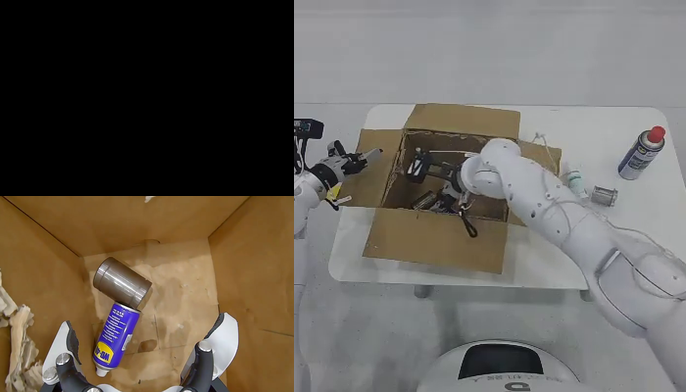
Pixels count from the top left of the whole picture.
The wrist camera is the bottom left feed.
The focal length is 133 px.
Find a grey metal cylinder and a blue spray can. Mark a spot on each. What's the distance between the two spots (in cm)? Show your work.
Grey metal cylinder: at (121, 281), depth ≈ 16.9 cm
Blue spray can: at (116, 337), depth ≈ 17.9 cm
Offset across the image ≈ 7.4 cm
Depth offset = 17.9 - 16.9 = 1.0 cm
Total distance = √(offset across the image² + depth offset²) = √(7.4² + 1.0²) = 7.5 cm
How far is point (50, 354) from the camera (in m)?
0.085
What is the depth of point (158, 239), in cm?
19.6
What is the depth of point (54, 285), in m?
0.143
